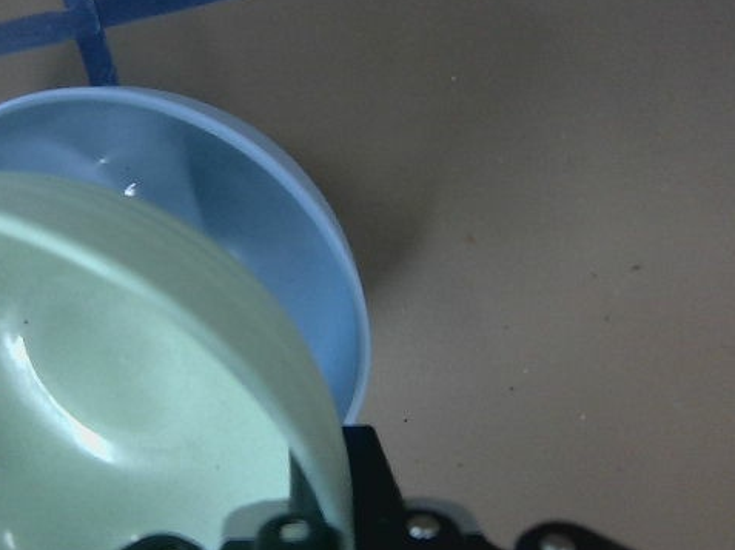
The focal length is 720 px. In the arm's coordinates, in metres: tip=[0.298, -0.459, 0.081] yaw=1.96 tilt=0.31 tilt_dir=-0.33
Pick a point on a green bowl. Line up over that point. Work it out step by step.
Green bowl: at (40, 378)
Where the gripper would land: (370, 296)
Offset right in the picture ≈ -0.082 m
Offset up in the picture ≈ 0.003 m
Picture right, in the arm's axes = (cos(yaw), sin(yaw)) = (cos(1.96), sin(1.96)) = (-0.379, 0.925)
Picture up, in the arm's axes = (-sin(yaw), cos(yaw)) = (-0.925, -0.379)
Move = offset right × picture right + offset up × picture up = -0.082 × (-0.379, 0.925) + 0.003 × (-0.925, -0.379) = (0.028, -0.077) m
New position = tip + move = (0.298, -0.459) + (0.028, -0.077) = (0.326, -0.536) m
Length of the move = √(0.028² + (-0.077)²) = 0.082 m
Already lined up (within 0.02 m)? 0.082 ≥ 0.02, so no
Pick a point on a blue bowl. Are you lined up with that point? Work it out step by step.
Blue bowl: at (167, 150)
Where the gripper would land: (370, 296)
Offset right in the picture ≈ -0.058 m
Offset up in the picture ≈ 0.055 m
Picture right, in the arm's axes = (cos(yaw), sin(yaw)) = (cos(1.96), sin(1.96)) = (-0.379, 0.925)
Picture up, in the arm's axes = (-sin(yaw), cos(yaw)) = (-0.925, -0.379)
Move = offset right × picture right + offset up × picture up = -0.058 × (-0.379, 0.925) + 0.055 × (-0.925, -0.379) = (-0.029, -0.074) m
New position = tip + move = (0.298, -0.459) + (-0.029, -0.074) = (0.269, -0.533) m
Length of the move = √((-0.029)² + (-0.074)²) = 0.079 m
Lined up (within 0.02 m)? 0.079 ≥ 0.02, so no
